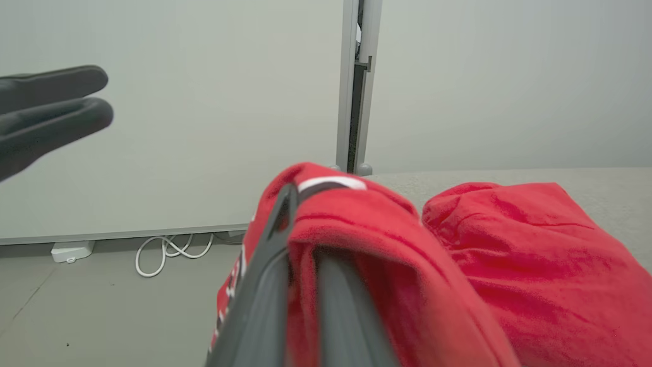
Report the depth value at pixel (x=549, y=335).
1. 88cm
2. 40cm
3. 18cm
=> 3
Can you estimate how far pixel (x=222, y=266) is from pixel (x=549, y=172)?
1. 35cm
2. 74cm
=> 2
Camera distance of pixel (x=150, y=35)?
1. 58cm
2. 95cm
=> 1
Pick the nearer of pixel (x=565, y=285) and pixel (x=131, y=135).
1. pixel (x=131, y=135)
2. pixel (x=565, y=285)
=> 2
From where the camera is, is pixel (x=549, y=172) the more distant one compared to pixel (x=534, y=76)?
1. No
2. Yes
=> 1
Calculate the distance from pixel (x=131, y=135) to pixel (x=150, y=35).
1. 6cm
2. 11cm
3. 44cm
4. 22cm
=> 4
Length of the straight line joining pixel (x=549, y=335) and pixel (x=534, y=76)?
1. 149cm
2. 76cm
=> 2
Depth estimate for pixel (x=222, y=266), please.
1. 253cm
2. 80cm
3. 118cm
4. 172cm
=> 2
